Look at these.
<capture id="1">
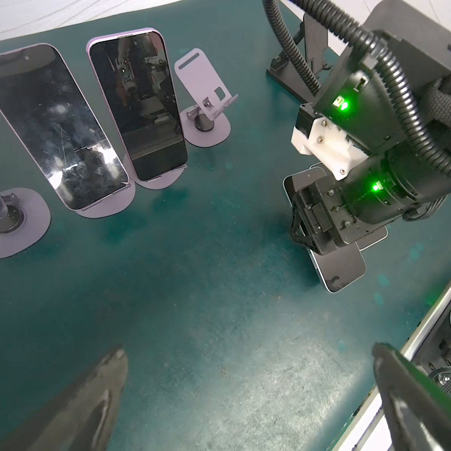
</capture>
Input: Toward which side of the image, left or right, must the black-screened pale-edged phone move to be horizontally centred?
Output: right
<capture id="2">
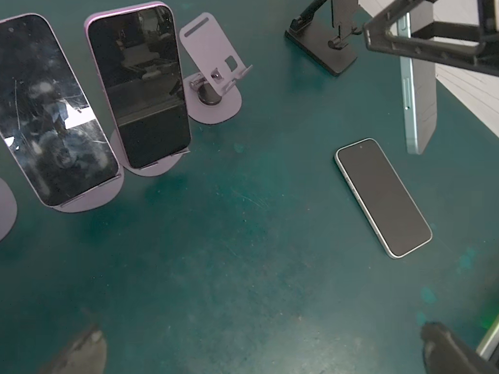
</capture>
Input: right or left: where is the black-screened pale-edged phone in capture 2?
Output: right
